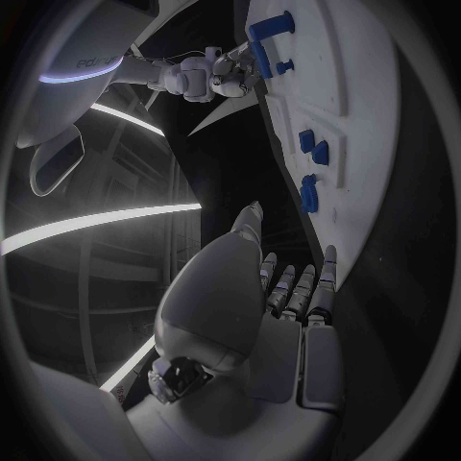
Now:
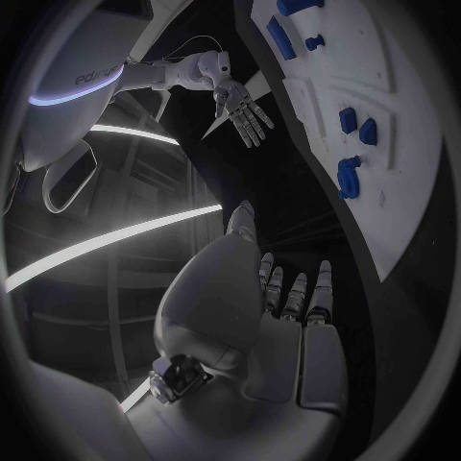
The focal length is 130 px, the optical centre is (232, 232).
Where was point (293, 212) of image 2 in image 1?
[268, 221]
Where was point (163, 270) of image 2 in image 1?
[136, 263]
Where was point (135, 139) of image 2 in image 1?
[122, 123]
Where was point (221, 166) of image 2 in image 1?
[203, 166]
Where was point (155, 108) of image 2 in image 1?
[146, 95]
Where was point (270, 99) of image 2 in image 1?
[256, 111]
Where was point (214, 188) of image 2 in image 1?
[195, 186]
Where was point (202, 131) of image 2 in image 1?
[189, 127]
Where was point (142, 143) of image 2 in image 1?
[128, 128]
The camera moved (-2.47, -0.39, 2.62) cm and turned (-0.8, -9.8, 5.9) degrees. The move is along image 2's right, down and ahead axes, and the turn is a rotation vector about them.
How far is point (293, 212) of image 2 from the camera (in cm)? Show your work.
In image 1: (268, 221)
Lens distortion: small
Corrected for the turn = (268, 221) rotated by (0.8, 9.8, -5.9) degrees = (292, 213)
Parallax in x = 292 − 293 = -1 px, too small to triangulate
Depth by eye ≈ 124.5 cm
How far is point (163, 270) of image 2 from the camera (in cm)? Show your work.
In image 1: (136, 263)
Lens distortion: too large to triangulate
Depth by eye ≈ 223.9 cm
